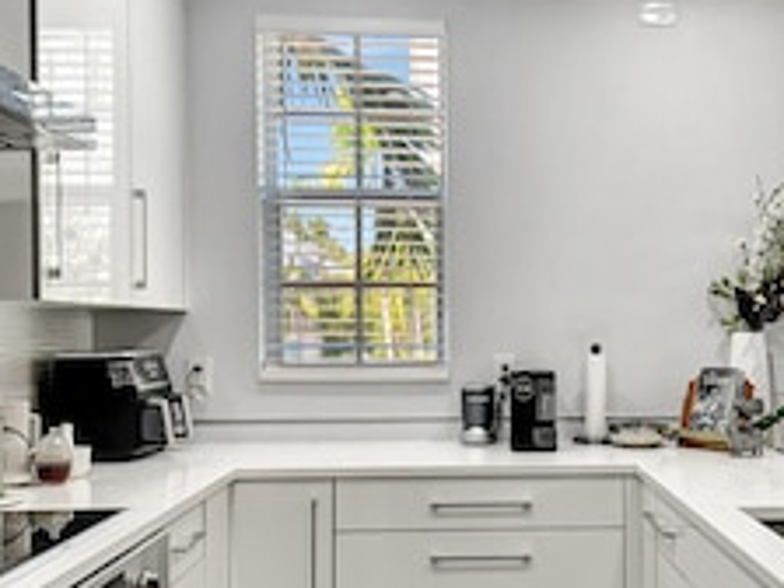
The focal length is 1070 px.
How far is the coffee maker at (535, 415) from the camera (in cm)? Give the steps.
Endpoints: (532, 369), (532, 452)
Actual size ~ 24.5 cm
Apparent size = 452 - 369 = 83 px
Distance from the camera = focal length * actual size / apparent size = 1070 * 24.5 / 83 = 315.8 cm
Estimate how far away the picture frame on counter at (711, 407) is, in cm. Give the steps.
Endpoints: (715, 366), (715, 449)
Actual size ~ 26.1 cm
Apparent size = 449 - 366 = 83 px
Distance from the camera = focal length * actual size / apparent size = 1070 * 26.1 / 83 = 336.5 cm
